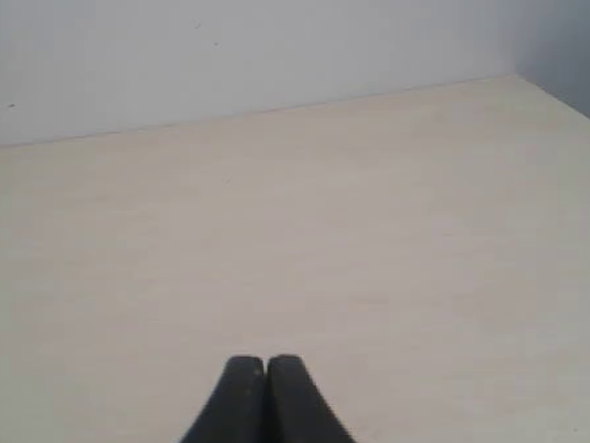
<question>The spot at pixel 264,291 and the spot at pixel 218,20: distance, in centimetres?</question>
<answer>30.0 centimeters</answer>
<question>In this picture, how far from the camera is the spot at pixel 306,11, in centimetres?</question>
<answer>61.8 centimeters</answer>
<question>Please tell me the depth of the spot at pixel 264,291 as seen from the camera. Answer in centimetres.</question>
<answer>42.1 centimeters</answer>
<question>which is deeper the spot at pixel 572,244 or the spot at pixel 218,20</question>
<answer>the spot at pixel 218,20</answer>
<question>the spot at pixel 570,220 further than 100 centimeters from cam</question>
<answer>no</answer>
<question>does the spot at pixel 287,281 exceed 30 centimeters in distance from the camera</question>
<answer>yes</answer>
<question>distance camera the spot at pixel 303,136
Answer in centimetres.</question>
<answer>61.7 centimeters</answer>
